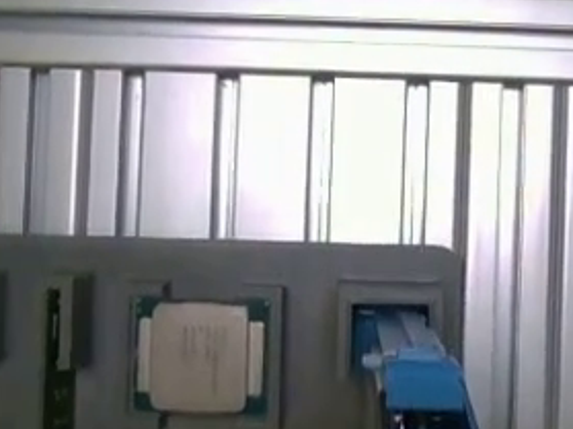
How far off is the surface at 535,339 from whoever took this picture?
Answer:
From the viewpoint of this photo, the surface at 535,339 is 322 millimetres away.
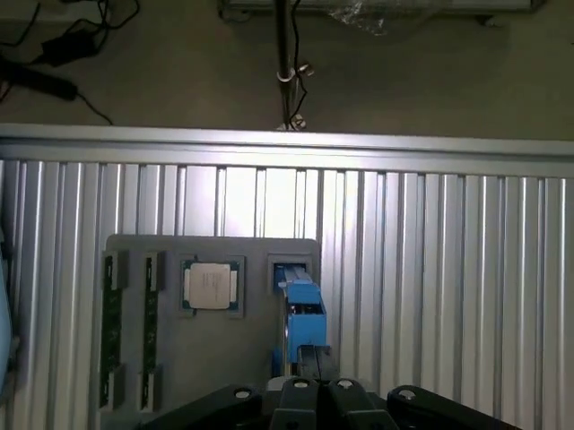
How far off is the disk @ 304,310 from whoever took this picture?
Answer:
From the viewpoint of this photo, the disk @ 304,310 is 187 millimetres away.
